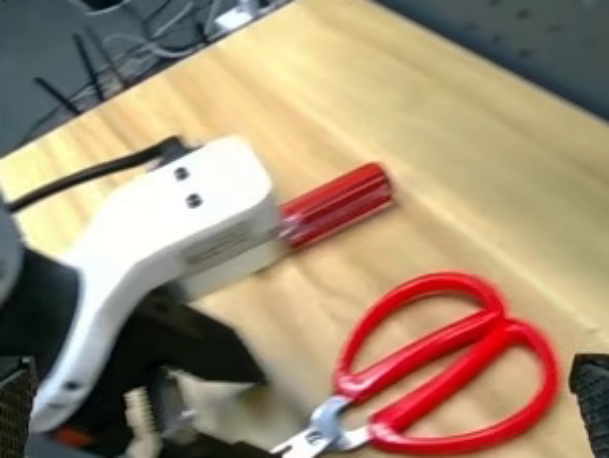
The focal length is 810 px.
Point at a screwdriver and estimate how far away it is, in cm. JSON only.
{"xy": [334, 199], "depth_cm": 40.9}
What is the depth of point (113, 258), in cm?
25.0
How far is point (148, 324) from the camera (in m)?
0.27
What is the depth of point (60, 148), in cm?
55.7
